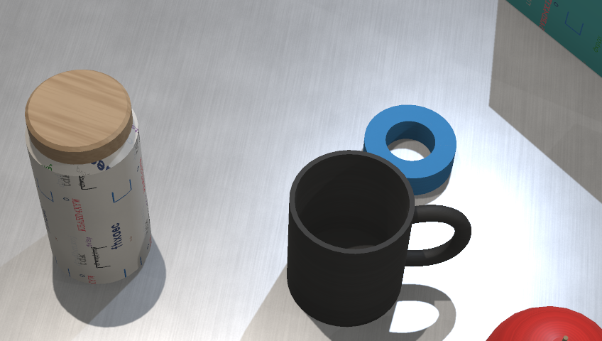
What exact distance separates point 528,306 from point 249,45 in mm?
269

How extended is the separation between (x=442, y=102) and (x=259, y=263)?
0.177 m

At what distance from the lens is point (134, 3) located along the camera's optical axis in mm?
930

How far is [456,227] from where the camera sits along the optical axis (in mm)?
754

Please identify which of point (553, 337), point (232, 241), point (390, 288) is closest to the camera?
point (553, 337)

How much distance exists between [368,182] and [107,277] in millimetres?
165

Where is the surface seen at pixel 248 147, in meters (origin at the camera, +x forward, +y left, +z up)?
(0.858, 0.034, 0.015)

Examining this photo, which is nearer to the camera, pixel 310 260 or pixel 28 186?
pixel 310 260

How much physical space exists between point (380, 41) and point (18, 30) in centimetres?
25.3

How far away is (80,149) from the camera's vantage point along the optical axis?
68.4 centimetres

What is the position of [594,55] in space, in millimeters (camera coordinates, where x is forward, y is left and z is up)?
(893, -200, 79)

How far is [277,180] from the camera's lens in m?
0.843

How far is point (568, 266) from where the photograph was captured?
0.810 metres

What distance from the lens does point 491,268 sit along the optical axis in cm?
80.8

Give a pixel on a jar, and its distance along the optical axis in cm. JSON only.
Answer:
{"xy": [89, 175], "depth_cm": 69.8}

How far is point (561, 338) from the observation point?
0.696m

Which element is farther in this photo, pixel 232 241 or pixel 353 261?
pixel 232 241

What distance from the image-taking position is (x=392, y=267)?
0.745 m
